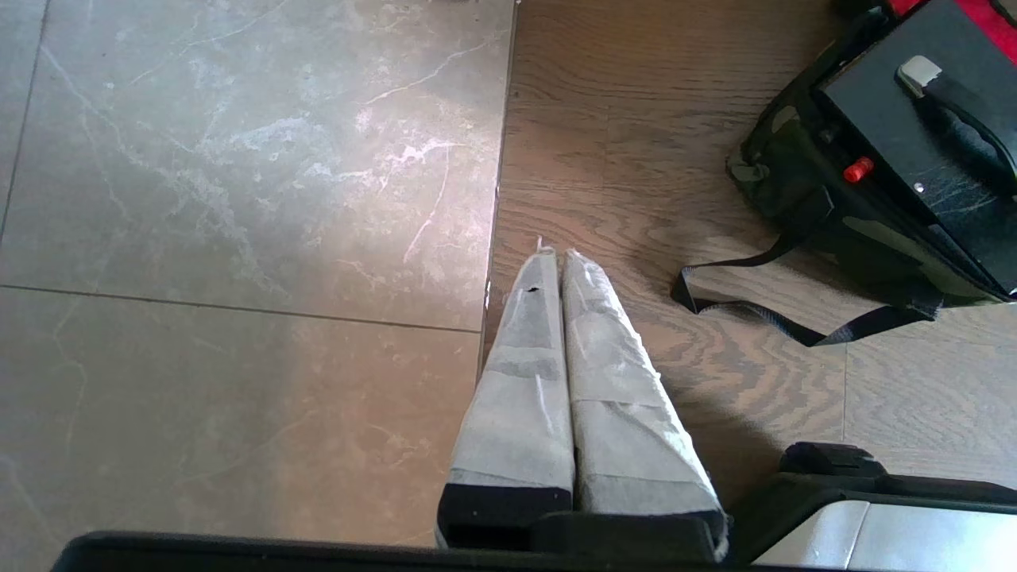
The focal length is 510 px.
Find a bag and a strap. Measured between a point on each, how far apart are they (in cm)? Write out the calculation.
Bag: pixel (884, 235), depth ≈ 50.1 cm
Strap: pixel (891, 316), depth ≈ 53.0 cm
Offset across the image ≈ 8.6 cm
Depth offset = 53.0 - 50.1 = 2.9 cm
Total distance = √(offset across the image² + depth offset²) = √(8.6² + 2.9²) = 9.1 cm
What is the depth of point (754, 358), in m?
0.598
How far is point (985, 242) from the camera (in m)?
0.457
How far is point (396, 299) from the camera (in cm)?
58.8
